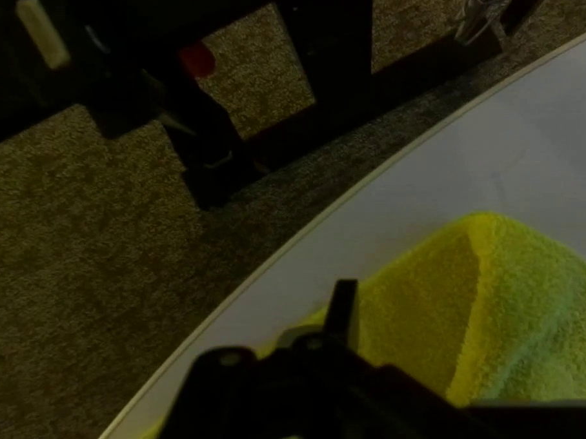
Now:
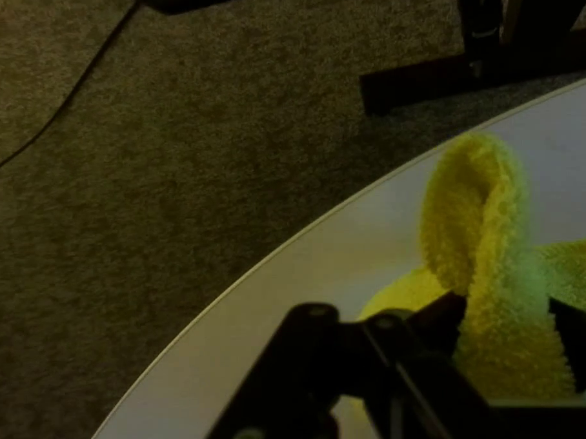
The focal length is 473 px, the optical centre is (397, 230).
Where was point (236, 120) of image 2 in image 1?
[56, 262]
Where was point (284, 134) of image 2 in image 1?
[119, 258]
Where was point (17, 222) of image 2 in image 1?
out of view
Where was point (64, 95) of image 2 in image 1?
out of view
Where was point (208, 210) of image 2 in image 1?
[55, 373]
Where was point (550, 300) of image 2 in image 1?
moved
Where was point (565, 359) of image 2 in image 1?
moved
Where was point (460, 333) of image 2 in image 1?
moved
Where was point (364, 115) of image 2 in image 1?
[204, 210]
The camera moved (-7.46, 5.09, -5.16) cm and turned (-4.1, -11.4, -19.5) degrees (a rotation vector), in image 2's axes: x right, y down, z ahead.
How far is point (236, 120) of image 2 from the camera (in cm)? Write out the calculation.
Match in image 1: (56, 262)
Lens distortion: small
Without the rotation = (56, 262) rotated by (4.1, 11.4, 19.5) degrees = (193, 138)
Parallax in x = 193 - 236 = -43 px
Pixels from centre = 193 - 397 = -204 px
Depth = (focal length * move right - pixels from centre * move ahead) / parallax = (473 * (-7.46) - (-204) * (-5.16)) / (-43) = (-3528.58 - 1052.64) / (-43) = -4581.22 / (-43) = 106.5 cm
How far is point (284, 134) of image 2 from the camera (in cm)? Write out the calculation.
Match in image 1: (119, 258)
Lens distortion: small
Without the rotation = (119, 258) rotated by (4.1, 11.4, 19.5) degrees = (243, 152)
Parallax in x = 243 - 284 = -41 px
Pixels from centre = 243 - 397 = -154 px
Depth = (focal length * move right - pixels from centre * move ahead) / parallax = (473 * (-7.46) - (-154) * (-5.16)) / (-41) = (-3528.58 - 794.64) / (-41) = -4323.22 / (-41) = 105.4 cm
